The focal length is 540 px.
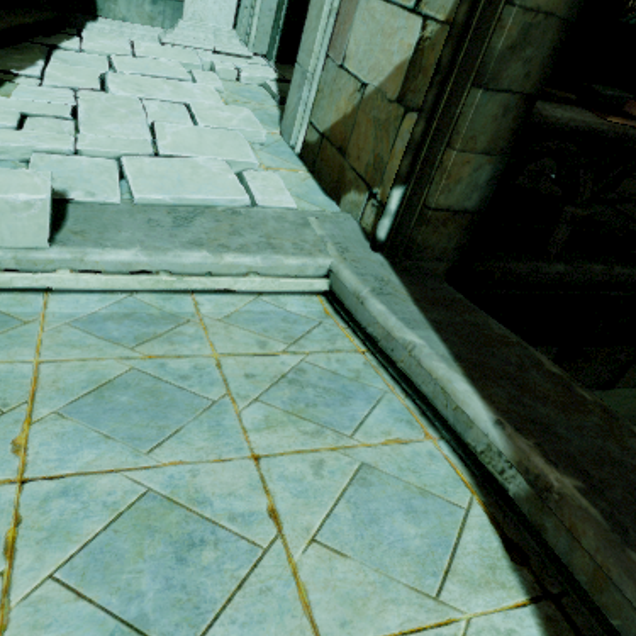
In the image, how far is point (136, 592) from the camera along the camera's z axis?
1.81 metres

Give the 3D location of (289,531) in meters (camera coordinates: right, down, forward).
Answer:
(-0.12, 0.78, 2.14)

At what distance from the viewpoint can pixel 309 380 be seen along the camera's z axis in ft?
9.91

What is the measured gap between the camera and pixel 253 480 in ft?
7.57

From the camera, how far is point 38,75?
5.00 m

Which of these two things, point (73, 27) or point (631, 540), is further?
point (73, 27)

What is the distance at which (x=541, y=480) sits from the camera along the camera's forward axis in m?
2.23

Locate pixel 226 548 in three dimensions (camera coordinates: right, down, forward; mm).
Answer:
(-332, 800, 2018)

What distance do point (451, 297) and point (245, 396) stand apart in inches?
62.9

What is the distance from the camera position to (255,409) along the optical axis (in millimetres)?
2699

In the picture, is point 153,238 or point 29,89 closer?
point 153,238

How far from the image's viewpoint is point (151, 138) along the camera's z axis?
450 centimetres

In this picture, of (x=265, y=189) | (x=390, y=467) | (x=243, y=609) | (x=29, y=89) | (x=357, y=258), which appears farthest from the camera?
(x=29, y=89)

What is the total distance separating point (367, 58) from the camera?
13.6 ft

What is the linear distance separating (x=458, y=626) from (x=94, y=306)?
245cm

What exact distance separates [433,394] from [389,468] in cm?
44

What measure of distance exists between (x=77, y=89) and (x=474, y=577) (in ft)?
17.1

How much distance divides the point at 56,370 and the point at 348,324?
6.04 feet

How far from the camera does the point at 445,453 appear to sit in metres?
2.73

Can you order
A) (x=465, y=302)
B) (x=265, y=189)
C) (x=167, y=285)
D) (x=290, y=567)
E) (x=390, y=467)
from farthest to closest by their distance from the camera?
1. (x=265, y=189)
2. (x=465, y=302)
3. (x=167, y=285)
4. (x=390, y=467)
5. (x=290, y=567)

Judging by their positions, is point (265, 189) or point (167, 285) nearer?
point (167, 285)

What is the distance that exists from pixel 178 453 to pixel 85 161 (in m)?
2.63

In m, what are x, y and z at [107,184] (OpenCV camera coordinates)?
(-1.53, -0.97, 3.73)
